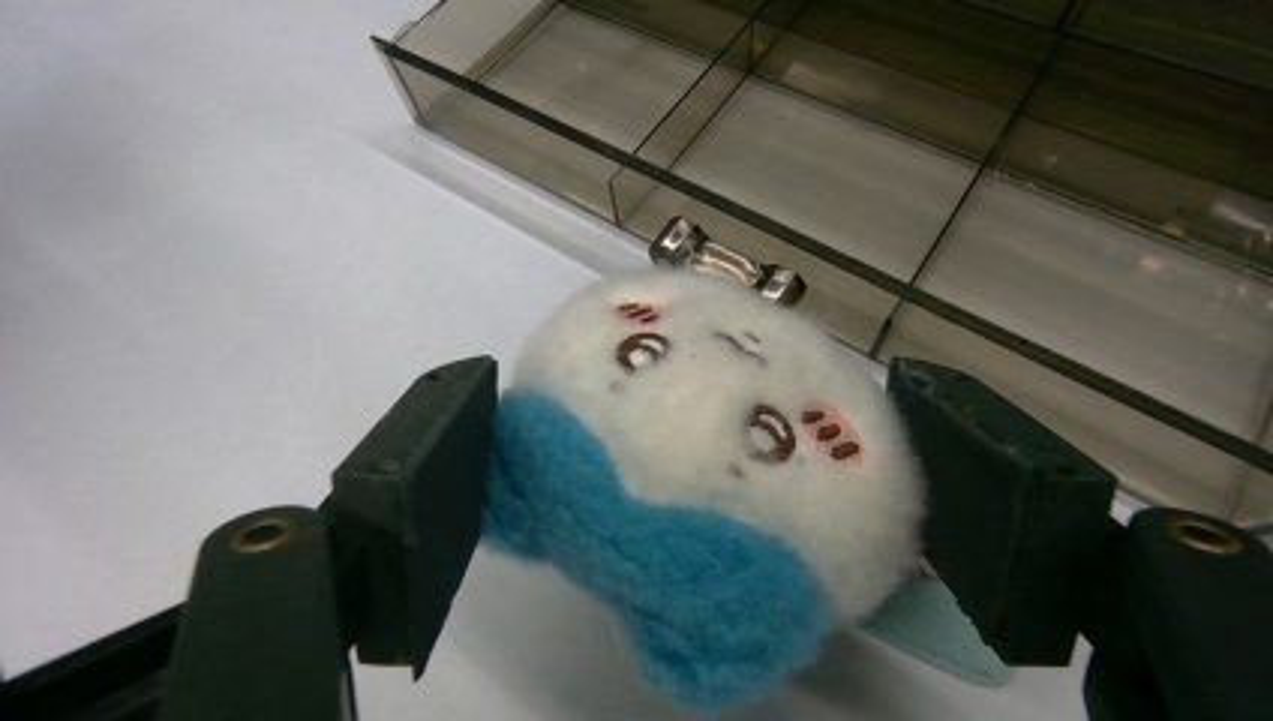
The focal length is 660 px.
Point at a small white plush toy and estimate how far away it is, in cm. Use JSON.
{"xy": [707, 452], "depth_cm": 7.0}
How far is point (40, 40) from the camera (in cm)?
24.0
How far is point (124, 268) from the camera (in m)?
0.18
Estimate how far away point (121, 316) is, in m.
0.17
